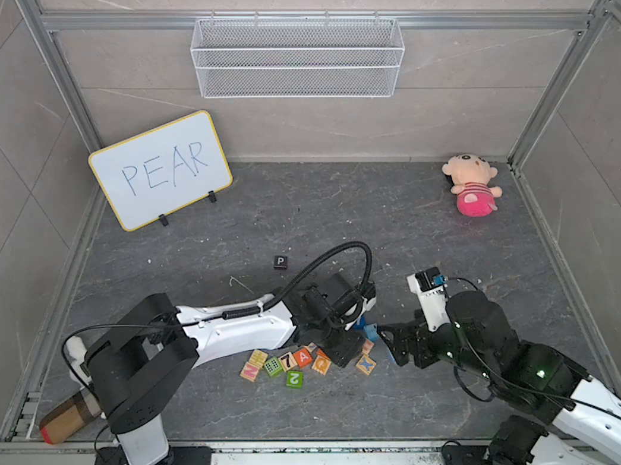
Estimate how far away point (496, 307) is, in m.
0.567
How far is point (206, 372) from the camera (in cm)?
86.4
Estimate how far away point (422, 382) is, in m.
0.856
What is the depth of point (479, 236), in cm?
108.3
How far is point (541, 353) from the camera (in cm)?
55.5
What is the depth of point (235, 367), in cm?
86.9
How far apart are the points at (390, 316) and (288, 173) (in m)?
0.478
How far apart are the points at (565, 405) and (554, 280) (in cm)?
57.9
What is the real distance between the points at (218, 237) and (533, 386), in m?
0.736
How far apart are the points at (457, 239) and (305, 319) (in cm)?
59.3
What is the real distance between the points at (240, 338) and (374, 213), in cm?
66.3
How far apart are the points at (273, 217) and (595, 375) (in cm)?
76.1
